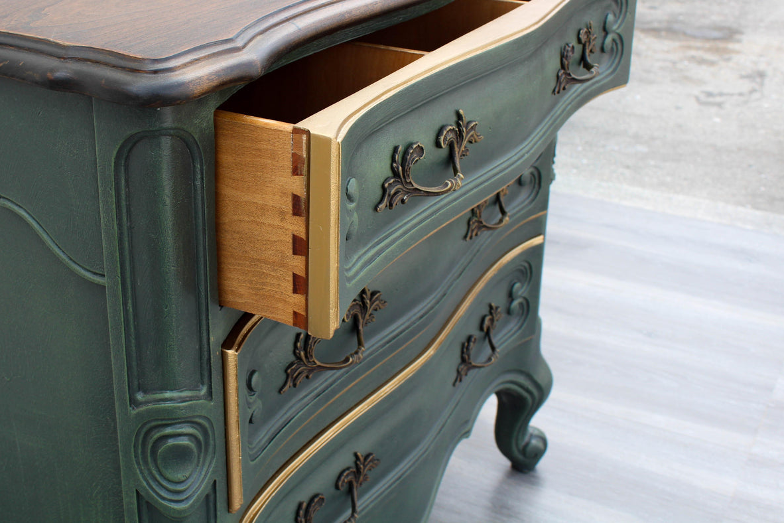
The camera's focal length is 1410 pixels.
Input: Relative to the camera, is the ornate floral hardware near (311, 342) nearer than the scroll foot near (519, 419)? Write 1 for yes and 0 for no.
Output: 1
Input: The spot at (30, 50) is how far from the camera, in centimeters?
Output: From where the picture was taken, the spot at (30, 50) is about 108.9 cm away.
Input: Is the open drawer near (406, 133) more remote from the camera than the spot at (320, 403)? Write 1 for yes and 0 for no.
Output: 0
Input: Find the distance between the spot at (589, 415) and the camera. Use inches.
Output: The spot at (589, 415) lies at roughly 94.0 in from the camera.
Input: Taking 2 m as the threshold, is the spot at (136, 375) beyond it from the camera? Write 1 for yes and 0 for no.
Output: 0
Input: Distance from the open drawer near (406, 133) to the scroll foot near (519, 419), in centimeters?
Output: The distance separating the scroll foot near (519, 419) and the open drawer near (406, 133) is roughly 102.2 cm.
